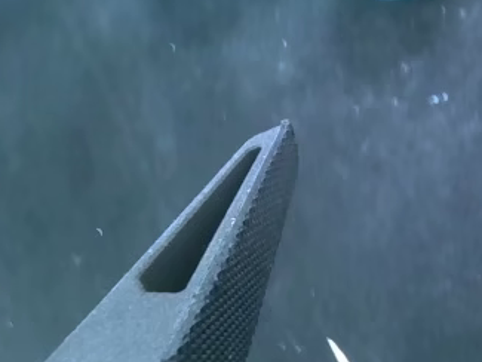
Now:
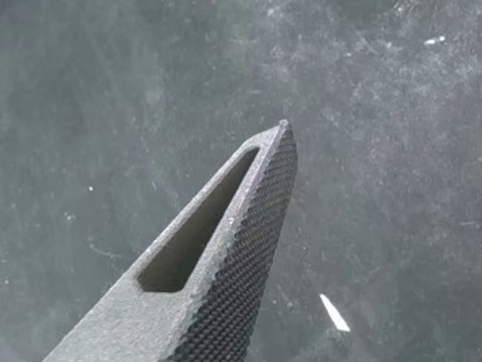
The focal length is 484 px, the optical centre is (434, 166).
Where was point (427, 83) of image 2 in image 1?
[432, 140]
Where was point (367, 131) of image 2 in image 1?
[374, 184]
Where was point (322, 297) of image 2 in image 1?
[329, 341]
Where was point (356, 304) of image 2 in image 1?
[363, 351]
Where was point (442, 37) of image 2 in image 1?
[446, 97]
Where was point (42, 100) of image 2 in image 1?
[51, 143]
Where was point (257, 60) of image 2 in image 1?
[268, 111]
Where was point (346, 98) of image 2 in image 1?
[354, 152]
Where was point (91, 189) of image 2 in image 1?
[100, 233]
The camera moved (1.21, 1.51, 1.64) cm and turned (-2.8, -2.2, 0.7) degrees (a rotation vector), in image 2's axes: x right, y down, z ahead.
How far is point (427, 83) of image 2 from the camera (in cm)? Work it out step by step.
Match in image 1: (432, 140)
Lens distortion: small
Without the rotation = (432, 140) rotated by (2.8, 2.2, -0.7) degrees = (450, 116)
Disparity in y = 116 − 83 = 33 px
Pixels from centre = 116 − 166 = -50 px
Depth = (focal length × move down − pixels from centre × move ahead) / disparity = (484 × 1.51 − (-50) × 1.64) / 33 = (730.84 − (-82)) / 33 = 812.84 / 33 = 24.6 cm
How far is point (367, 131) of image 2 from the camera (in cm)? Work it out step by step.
Match in image 1: (374, 184)
Lens distortion: small
Without the rotation = (374, 184) rotated by (2.8, 2.2, -0.7) degrees = (393, 161)
Disparity in y = 161 − 131 = 30 px
Pixels from centre = 161 − 166 = -5 px
Depth = (focal length × move down − pixels from centre × move ahead) / disparity = (484 × 1.51 − (-5) × 1.64) / 30 = (730.84 − (-8.2)) / 30 = 739.04 / 30 = 24.6 cm
